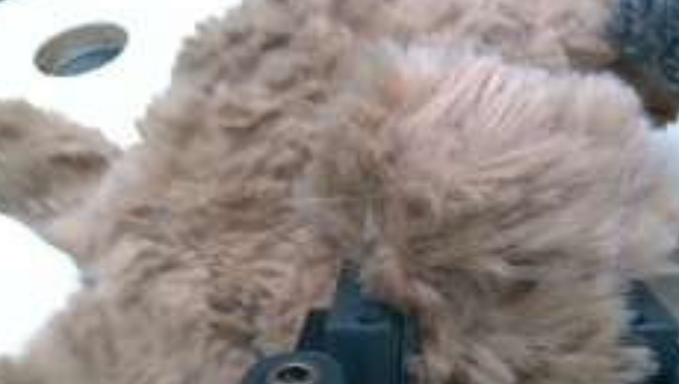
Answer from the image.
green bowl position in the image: Not in this picture
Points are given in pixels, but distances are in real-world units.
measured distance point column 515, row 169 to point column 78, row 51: 13.5 inches
